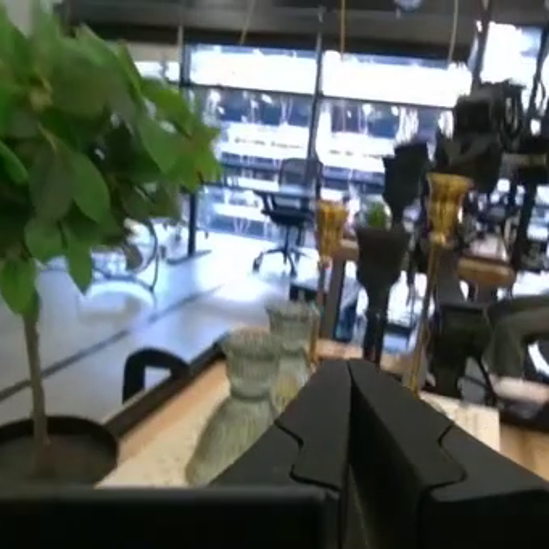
You point straight at the grey-green holder seen at column 239, row 387 after moving 1.9 in to the left and 4.2 in down.
The gripper's remaining advance to be level with the grey-green holder seen at column 239, row 387 is 7.2 in.
